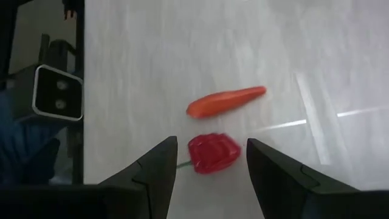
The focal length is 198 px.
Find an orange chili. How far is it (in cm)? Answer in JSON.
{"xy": [226, 101], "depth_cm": 14.3}
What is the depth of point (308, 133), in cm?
13.3
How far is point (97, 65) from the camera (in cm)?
19.8
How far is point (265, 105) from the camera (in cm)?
14.5
